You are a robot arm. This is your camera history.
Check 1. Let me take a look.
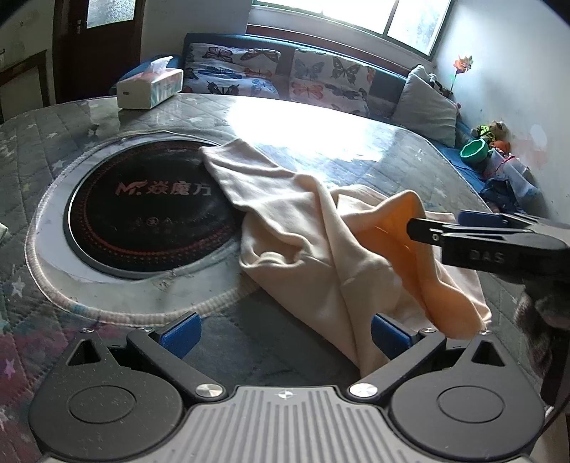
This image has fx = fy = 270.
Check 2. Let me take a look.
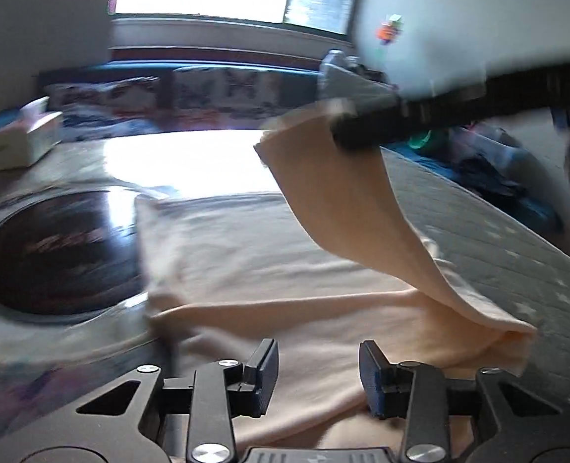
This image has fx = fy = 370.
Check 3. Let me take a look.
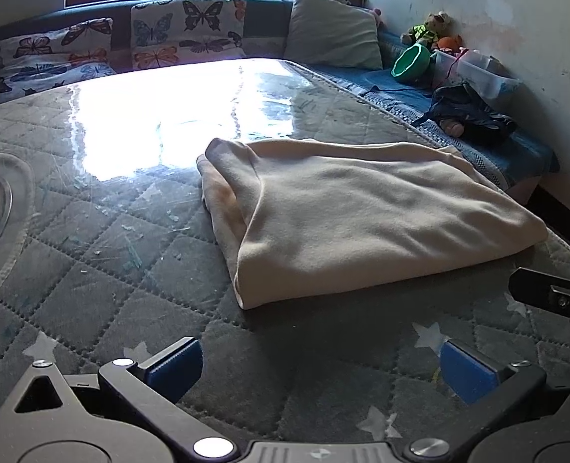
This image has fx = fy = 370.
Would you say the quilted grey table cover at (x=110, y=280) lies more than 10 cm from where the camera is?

Yes.

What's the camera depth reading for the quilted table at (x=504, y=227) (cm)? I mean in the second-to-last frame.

Around 48.4 cm.

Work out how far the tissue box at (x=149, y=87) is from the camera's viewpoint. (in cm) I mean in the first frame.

Around 35.6 cm.

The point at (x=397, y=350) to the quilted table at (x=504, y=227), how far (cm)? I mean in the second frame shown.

Around 36.9 cm.

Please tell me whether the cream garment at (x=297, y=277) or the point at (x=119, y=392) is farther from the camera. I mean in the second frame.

The cream garment at (x=297, y=277).

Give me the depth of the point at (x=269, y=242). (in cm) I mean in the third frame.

Around 20.4 cm.

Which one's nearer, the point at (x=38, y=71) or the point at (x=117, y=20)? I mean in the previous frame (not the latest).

The point at (x=38, y=71).

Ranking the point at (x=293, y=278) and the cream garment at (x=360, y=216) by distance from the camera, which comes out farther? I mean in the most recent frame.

The cream garment at (x=360, y=216).

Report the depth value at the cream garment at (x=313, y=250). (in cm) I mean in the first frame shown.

Around 20.6 cm.

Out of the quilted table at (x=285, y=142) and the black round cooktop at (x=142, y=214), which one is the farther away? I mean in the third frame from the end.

The quilted table.

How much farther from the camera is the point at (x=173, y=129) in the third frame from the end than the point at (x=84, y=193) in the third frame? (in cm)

7.9 cm.

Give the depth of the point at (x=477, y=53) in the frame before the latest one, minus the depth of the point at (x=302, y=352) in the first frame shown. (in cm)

181.6 cm.

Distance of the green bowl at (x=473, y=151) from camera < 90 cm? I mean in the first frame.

No.

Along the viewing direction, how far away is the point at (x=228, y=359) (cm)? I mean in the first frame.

Around 16.7 cm.

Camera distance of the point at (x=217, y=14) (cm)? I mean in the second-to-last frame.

Around 252.6 cm.

